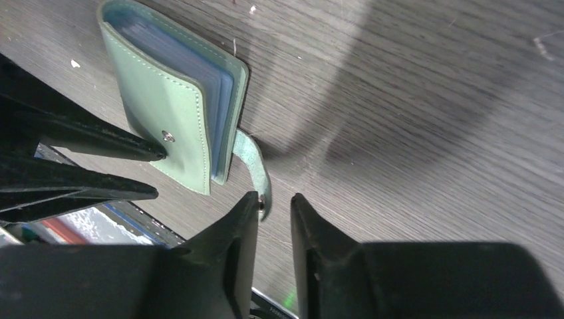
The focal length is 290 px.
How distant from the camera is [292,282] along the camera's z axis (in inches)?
10.60

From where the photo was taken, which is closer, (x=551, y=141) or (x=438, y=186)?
(x=551, y=141)

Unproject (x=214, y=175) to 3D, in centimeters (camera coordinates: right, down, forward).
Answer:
(-4.3, 0.8, 19.6)

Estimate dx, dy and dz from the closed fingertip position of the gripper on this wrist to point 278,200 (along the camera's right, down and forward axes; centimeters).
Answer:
(0.3, 0.7, 4.4)

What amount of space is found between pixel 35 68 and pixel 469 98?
32.3cm

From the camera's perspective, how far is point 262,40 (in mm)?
121

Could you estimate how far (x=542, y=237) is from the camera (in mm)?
115

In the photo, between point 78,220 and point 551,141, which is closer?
point 551,141

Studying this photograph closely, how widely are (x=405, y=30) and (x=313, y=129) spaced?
0.058m

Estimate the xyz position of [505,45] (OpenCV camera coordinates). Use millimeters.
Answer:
(66, -34, 83)

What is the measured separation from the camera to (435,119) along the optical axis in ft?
0.350

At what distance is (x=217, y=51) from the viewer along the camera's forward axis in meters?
0.135

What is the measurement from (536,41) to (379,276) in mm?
89

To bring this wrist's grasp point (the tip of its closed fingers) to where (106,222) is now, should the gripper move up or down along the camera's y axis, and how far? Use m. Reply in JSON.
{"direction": "down", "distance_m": 0.084}

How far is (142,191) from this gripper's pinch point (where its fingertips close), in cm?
7.8

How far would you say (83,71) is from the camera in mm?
211

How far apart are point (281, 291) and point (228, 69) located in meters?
0.242

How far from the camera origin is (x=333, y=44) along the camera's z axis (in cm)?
10.8

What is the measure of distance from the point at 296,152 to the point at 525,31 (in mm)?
101

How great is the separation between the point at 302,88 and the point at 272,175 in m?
0.068

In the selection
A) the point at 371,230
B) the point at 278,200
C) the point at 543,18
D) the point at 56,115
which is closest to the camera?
the point at 543,18

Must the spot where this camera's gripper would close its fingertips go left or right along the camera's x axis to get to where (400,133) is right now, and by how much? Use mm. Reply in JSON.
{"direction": "right", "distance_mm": 53}

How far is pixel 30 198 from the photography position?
0.148 m

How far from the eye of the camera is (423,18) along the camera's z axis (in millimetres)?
88

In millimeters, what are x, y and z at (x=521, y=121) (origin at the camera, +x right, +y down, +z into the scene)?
(79, -14, 93)

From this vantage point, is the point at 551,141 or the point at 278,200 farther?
the point at 278,200

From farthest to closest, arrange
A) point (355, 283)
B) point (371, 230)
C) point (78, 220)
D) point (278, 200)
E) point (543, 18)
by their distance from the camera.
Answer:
1. point (78, 220)
2. point (278, 200)
3. point (371, 230)
4. point (543, 18)
5. point (355, 283)
